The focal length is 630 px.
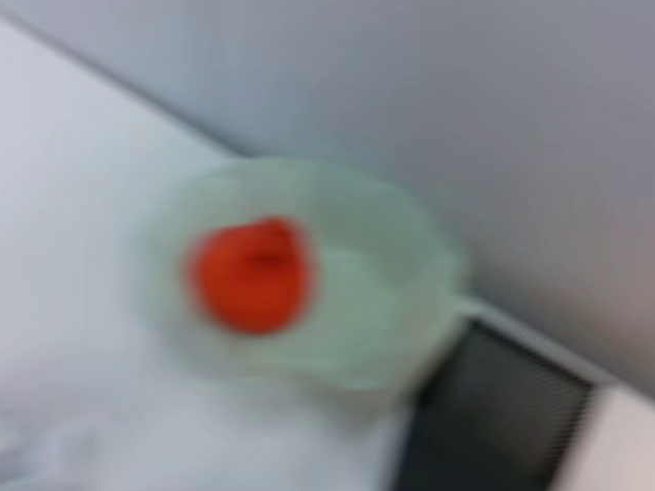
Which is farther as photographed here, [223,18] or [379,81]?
[223,18]

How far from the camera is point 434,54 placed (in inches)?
16.01

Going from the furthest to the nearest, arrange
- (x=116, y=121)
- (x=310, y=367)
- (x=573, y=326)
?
1. (x=116, y=121)
2. (x=573, y=326)
3. (x=310, y=367)

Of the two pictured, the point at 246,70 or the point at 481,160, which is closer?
the point at 481,160

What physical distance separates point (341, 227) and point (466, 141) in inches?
4.79

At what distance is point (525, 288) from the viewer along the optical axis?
0.48 meters

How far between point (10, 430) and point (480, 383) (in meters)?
0.27

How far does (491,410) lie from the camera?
0.35 meters

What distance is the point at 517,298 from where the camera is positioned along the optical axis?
48.7 cm

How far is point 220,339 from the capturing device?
0.42 metres

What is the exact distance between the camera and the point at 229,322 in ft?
1.35

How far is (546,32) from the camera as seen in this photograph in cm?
35.5

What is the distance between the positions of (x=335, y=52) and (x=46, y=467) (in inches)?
12.88

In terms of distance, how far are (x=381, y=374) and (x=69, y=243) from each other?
0.26m

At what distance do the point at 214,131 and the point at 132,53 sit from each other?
112mm

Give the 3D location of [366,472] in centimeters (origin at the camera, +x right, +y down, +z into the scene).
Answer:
(2.3, 13.5, 37.3)

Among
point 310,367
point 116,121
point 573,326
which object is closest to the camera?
point 310,367

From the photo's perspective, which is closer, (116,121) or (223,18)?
(223,18)

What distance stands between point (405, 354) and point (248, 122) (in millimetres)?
273

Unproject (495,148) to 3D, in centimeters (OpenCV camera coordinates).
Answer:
(11.3, -6.5, 42.0)

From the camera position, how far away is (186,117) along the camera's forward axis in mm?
621

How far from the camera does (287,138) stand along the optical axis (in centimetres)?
54.4

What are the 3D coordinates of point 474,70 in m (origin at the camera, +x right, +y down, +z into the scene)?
(0.092, -0.110, 0.395)
